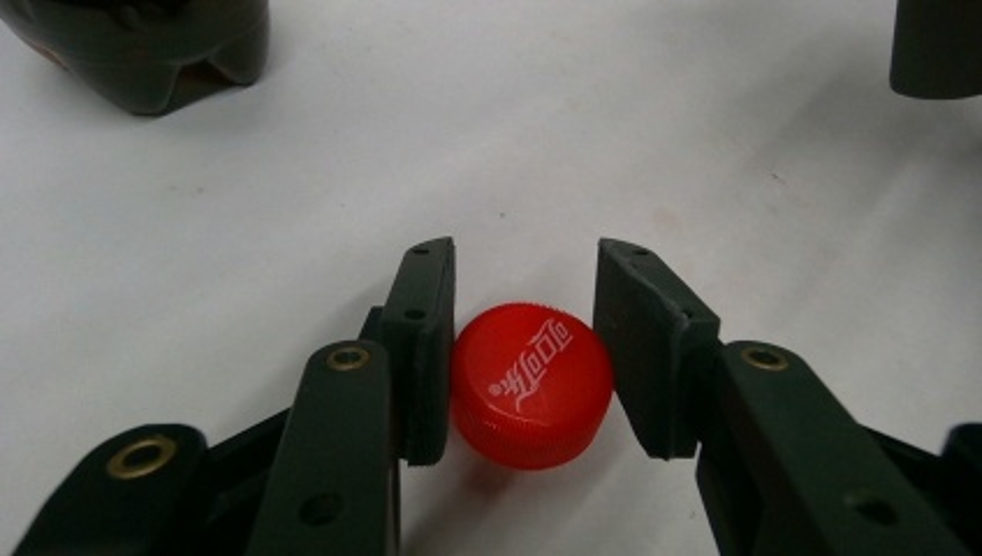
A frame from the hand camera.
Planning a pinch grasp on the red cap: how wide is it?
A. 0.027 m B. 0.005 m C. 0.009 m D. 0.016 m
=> A
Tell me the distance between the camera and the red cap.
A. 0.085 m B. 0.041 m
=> A
